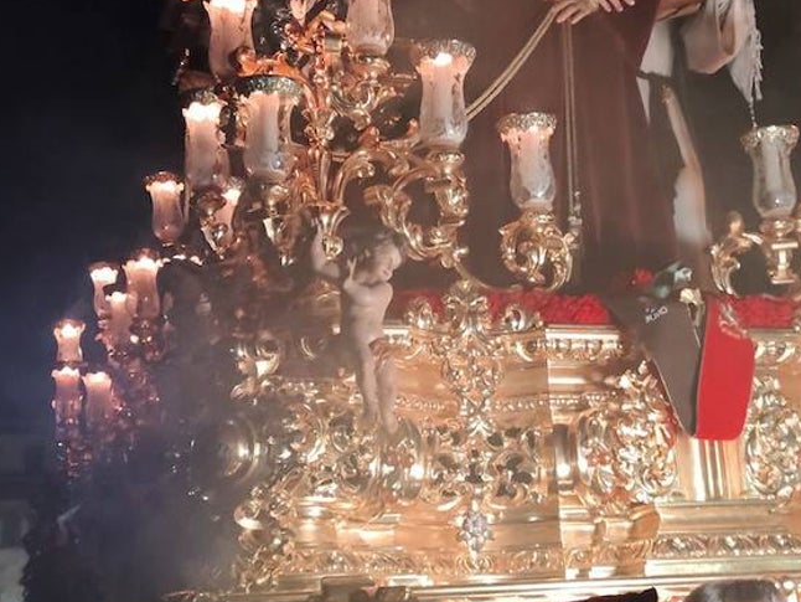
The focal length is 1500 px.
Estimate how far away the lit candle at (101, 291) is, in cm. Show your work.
Opposite edges: (112, 265), (96, 316)
Real size ≈ 33.3 cm
Size in pixels = √((112 - 96)² + (316 - 265)²) = 53 px
Distance from the camera = focal length × real size / size in pixels = 1500 × 33.3 / 53 = 942.5 cm
